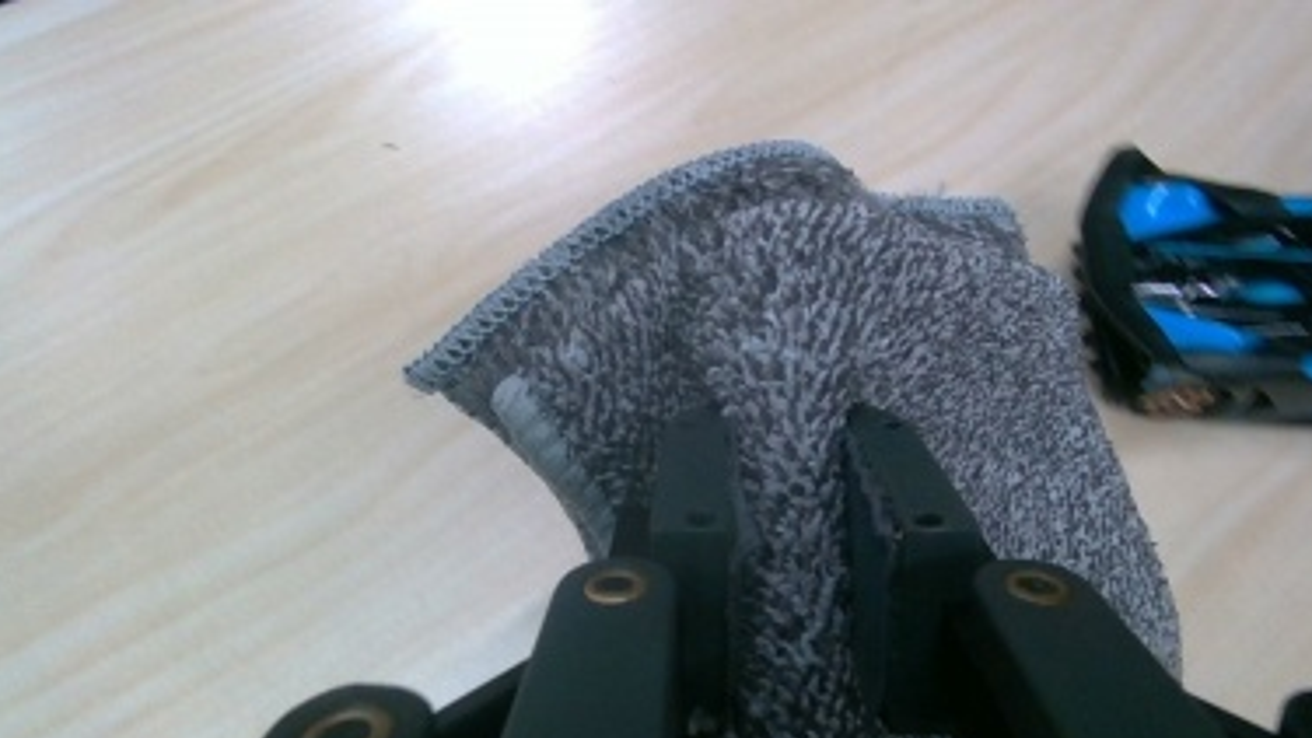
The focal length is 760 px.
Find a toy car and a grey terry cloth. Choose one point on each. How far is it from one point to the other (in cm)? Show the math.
Toy car: at (1264, 299), depth ≈ 19.7 cm
Grey terry cloth: at (764, 292), depth ≈ 11.0 cm
Gap across the image ≈ 13.8 cm
Depth gap = 19.7 − 11.0 = 8.7 cm
Straight-line distance = √(gap across the image² + depth gap²) = √(13.8² + 8.7²) = 16.3 cm
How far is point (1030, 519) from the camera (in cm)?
11.1
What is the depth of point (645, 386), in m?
0.110
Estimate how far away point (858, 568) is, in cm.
8.7
